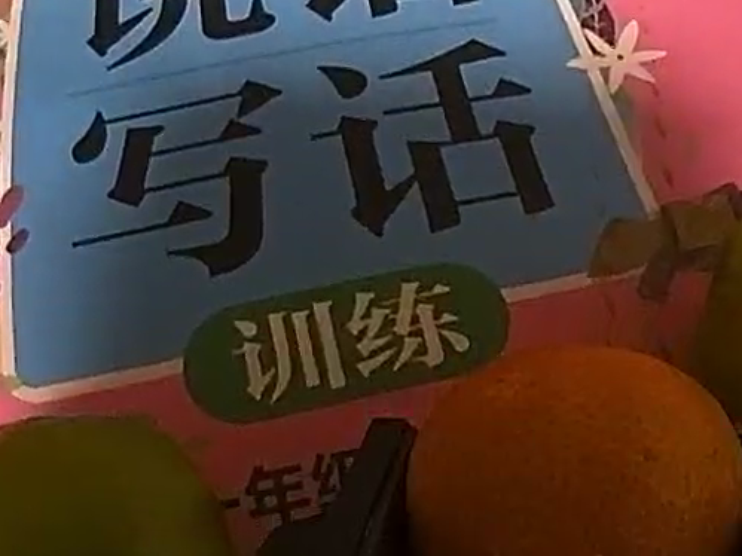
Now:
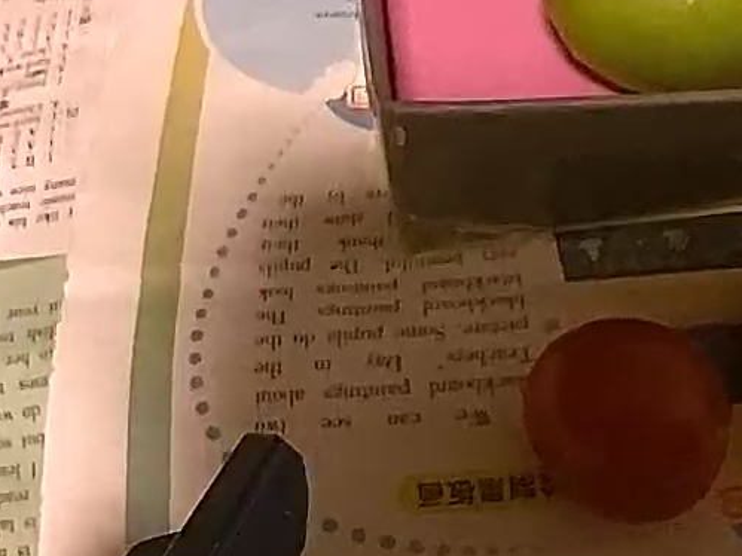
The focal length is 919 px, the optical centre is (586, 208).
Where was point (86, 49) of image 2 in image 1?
out of view
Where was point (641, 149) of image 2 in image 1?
out of view
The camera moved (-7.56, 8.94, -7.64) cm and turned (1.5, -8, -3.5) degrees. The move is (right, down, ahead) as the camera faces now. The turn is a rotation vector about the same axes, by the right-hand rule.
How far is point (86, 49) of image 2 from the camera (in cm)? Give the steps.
Match in image 1: out of view, so can't triangulate
Depth: about 18.9 cm
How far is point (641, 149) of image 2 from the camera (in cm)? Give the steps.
Match in image 1: out of view, so can't triangulate
Depth: about 15.5 cm
